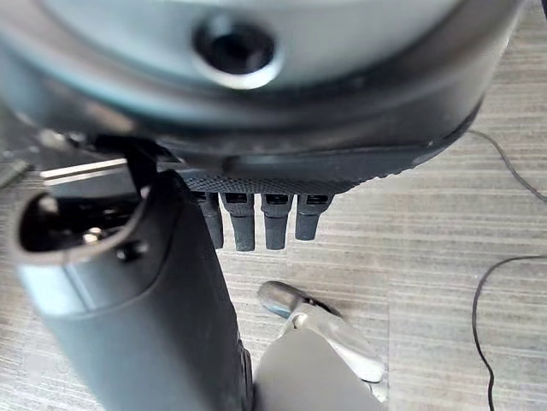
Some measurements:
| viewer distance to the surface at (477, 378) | 543 mm |
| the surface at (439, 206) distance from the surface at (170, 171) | 714 mm |
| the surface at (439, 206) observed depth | 632 mm |
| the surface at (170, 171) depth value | 67 mm |
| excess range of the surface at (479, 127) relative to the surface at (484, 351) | 104 mm |
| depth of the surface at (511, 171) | 615 mm |
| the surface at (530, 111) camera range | 636 mm |
